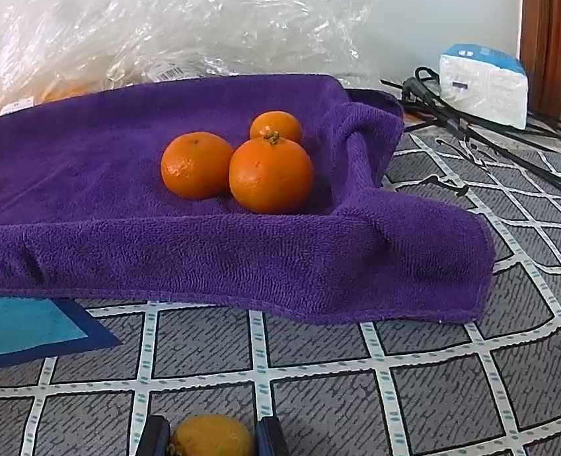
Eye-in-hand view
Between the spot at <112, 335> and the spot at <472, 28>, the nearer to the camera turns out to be the spot at <112, 335>.
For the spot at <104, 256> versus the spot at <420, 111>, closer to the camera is the spot at <104, 256>.
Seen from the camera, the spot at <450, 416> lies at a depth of 116 mm.
